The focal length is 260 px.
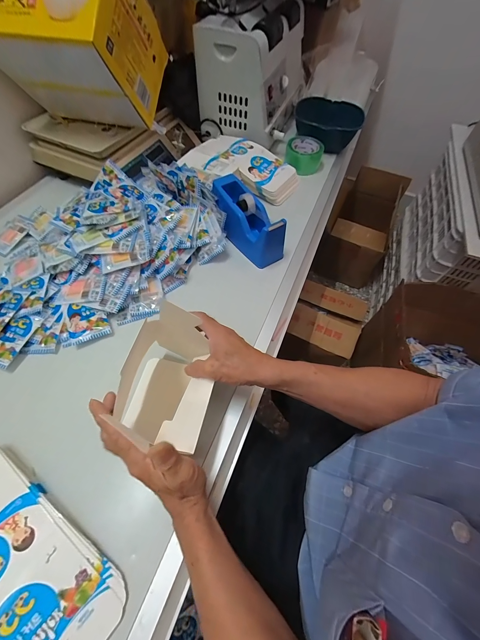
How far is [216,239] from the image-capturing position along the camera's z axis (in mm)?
561

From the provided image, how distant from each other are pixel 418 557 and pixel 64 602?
1.195 feet

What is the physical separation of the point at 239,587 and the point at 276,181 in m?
0.772

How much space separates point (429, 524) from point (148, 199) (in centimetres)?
64.6

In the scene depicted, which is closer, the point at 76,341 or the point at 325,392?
the point at 325,392

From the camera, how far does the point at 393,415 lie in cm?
32.4

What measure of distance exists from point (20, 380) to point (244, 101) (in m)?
0.827

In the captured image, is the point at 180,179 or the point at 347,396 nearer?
the point at 347,396

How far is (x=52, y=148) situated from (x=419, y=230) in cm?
130.4

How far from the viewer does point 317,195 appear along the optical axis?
765 mm

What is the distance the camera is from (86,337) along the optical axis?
45.7cm

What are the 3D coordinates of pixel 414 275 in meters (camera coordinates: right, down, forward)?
(0.657, -0.165, 0.998)

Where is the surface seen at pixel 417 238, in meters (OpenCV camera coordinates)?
(0.754, -0.343, 1.130)

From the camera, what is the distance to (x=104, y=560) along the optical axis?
30.8cm

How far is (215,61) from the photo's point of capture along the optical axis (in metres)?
0.673

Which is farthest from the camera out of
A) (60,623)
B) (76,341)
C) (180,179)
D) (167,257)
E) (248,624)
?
(180,179)

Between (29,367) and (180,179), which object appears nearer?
(29,367)

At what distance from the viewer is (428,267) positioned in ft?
2.997

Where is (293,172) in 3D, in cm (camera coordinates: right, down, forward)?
(14.9, -41.2, 75.0)

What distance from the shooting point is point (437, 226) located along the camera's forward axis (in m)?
0.983

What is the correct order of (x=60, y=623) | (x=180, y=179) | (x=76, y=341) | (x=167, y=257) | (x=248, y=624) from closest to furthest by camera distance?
(x=248, y=624), (x=60, y=623), (x=76, y=341), (x=167, y=257), (x=180, y=179)

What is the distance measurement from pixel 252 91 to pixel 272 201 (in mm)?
280

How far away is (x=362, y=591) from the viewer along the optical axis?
19.4cm
